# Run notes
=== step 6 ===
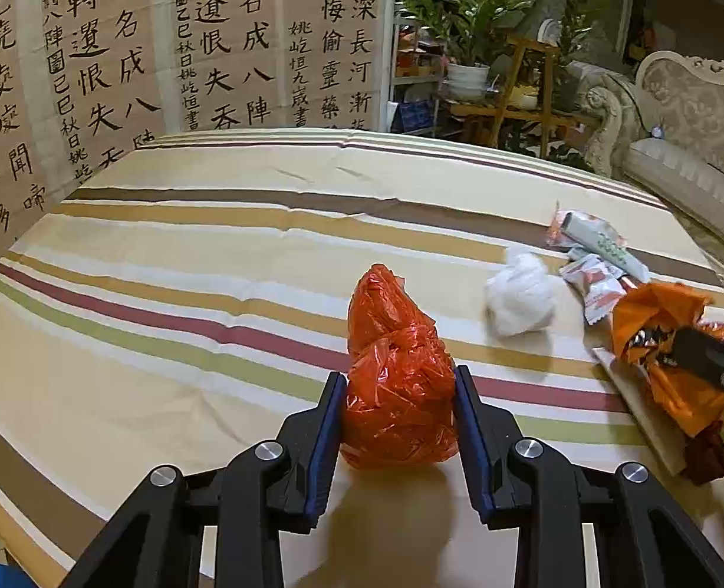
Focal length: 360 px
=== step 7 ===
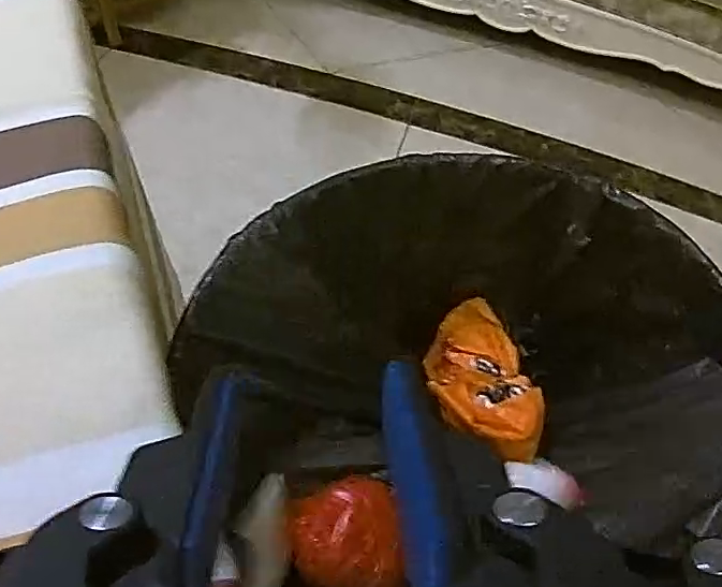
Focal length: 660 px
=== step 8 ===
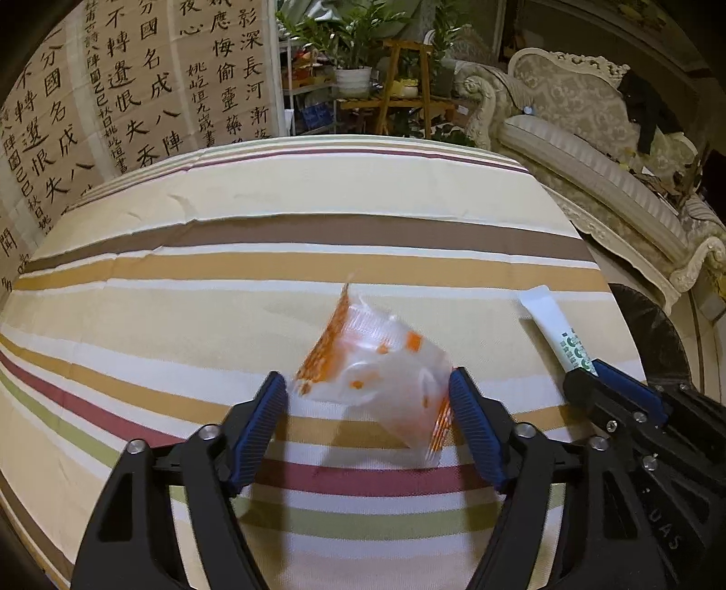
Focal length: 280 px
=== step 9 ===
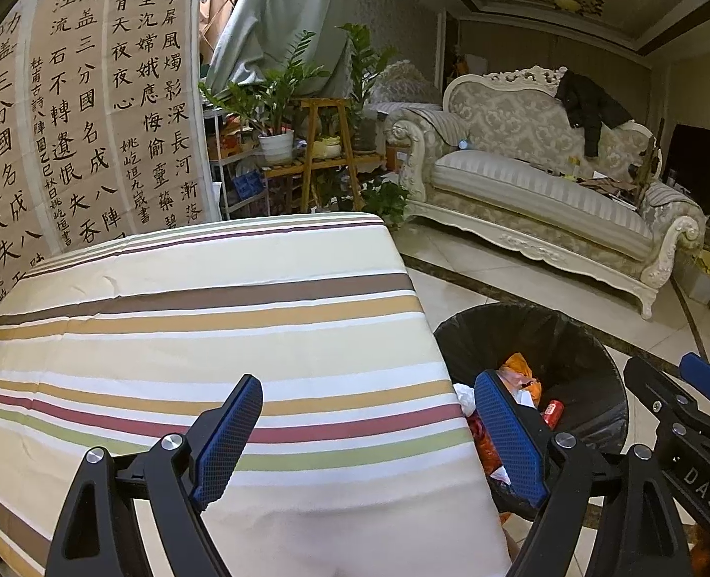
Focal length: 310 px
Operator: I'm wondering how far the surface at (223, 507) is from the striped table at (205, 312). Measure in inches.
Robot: About 7.3 inches apart.
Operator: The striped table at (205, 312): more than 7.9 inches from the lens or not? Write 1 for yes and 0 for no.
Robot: 1
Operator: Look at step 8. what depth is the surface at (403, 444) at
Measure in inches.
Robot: 4.2 inches, roughly.
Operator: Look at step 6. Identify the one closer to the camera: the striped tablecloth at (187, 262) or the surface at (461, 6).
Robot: The striped tablecloth at (187, 262) is nearer.
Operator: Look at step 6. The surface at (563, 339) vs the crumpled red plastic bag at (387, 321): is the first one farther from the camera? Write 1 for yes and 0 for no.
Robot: 1
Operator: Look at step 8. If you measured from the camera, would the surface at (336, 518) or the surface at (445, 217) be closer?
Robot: The surface at (336, 518) is nearer the lens.
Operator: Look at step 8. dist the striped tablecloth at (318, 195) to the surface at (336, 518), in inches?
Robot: Around 8.4 inches, point to point.
